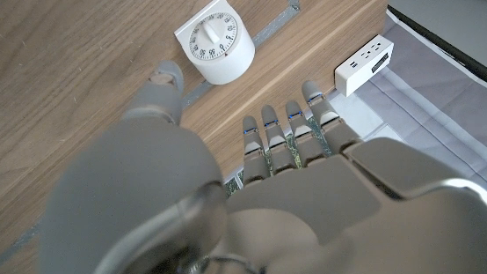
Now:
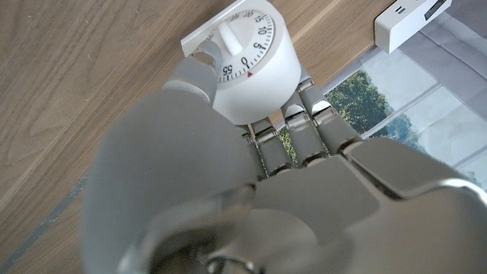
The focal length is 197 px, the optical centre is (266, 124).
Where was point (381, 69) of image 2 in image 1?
[340, 108]
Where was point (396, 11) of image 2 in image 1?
[351, 65]
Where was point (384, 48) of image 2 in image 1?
[342, 92]
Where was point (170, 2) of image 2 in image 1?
[163, 54]
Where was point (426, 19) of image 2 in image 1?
[373, 72]
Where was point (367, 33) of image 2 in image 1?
[328, 79]
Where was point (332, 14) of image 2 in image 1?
[302, 65]
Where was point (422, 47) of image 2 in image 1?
[371, 92]
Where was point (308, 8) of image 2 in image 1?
[282, 60]
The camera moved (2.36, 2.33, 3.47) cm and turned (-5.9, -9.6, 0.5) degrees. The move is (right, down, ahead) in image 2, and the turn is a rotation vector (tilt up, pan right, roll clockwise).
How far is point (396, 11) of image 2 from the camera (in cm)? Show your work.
In image 1: (351, 65)
Lens distortion: small, but non-square pixels can throw off triangulation
Depth by eye ≈ 38.5 cm
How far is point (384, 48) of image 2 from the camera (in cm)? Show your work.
In image 1: (342, 92)
Lens distortion: small, but non-square pixels can throw off triangulation
Depth by eye ≈ 43.5 cm
